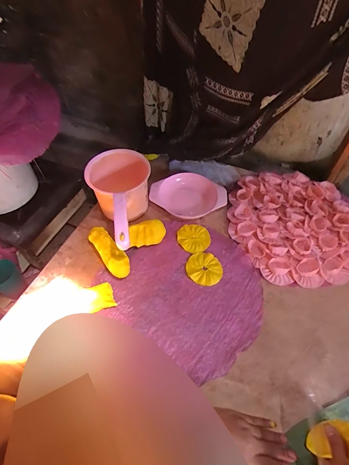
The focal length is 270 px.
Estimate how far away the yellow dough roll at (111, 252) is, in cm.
60.1
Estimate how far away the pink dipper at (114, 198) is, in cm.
61.2
